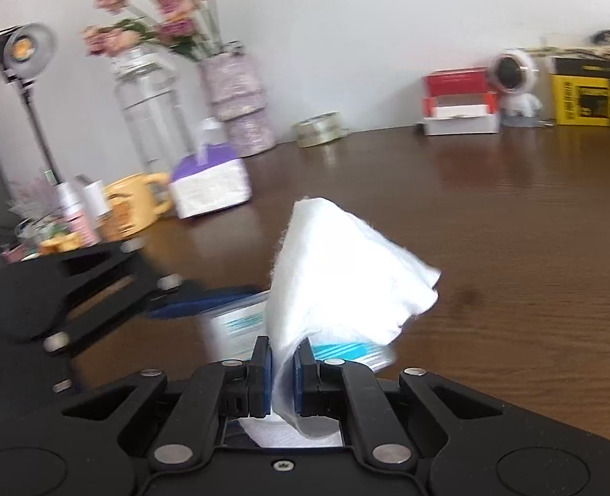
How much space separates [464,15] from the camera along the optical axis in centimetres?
51.1

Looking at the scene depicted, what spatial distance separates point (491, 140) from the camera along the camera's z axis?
0.477 m

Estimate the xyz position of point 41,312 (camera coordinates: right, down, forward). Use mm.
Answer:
(-116, 28, 134)

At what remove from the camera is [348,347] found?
13.8 centimetres

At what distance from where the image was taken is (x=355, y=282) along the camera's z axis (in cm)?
14.6

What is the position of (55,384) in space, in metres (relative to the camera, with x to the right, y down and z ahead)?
(-0.103, 0.057, 0.123)

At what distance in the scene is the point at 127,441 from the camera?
0.190ft

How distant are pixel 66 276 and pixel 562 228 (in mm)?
334

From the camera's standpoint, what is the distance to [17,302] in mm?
130

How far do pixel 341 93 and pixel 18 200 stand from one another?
2.152 m

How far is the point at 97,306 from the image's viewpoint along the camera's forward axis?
0.485 ft

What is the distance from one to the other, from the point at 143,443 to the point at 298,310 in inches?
2.94

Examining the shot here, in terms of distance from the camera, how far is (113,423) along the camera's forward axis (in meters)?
0.058

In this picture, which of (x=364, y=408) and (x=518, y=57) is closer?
(x=364, y=408)

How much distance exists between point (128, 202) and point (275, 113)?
415 mm

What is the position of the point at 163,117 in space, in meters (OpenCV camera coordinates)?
(-0.236, -0.223, 0.571)

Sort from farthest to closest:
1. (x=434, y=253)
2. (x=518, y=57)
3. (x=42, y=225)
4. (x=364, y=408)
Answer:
(x=42, y=225)
(x=518, y=57)
(x=434, y=253)
(x=364, y=408)

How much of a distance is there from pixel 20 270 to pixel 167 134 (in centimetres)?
49.5

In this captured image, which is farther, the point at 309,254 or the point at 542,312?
the point at 542,312

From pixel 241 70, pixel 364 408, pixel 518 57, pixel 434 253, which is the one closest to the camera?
pixel 364 408

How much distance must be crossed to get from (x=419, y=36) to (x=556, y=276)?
1.779ft

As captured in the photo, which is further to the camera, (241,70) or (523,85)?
(241,70)

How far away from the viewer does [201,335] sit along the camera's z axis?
256mm
